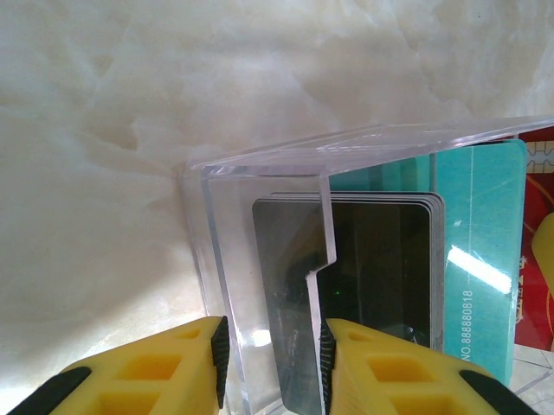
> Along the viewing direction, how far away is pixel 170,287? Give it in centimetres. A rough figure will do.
11 centimetres.
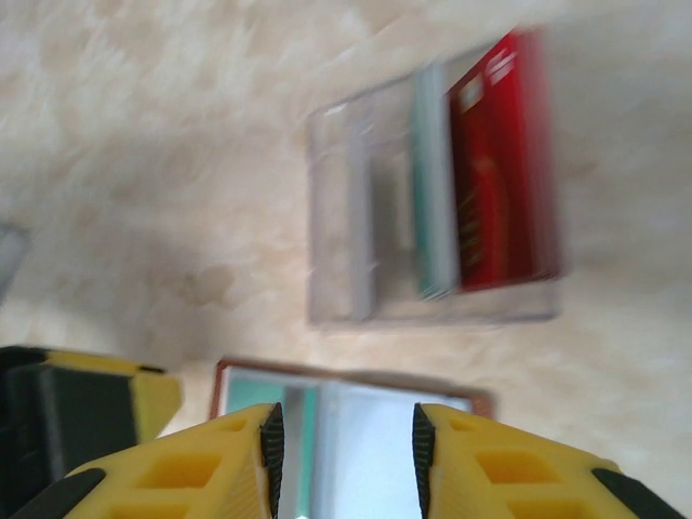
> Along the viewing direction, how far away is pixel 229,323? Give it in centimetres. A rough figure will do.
26 centimetres.
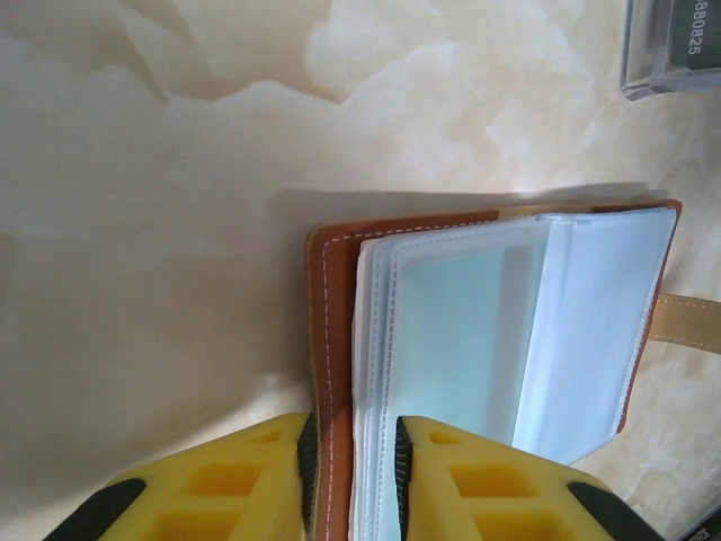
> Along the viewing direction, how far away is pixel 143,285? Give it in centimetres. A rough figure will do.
8 centimetres.
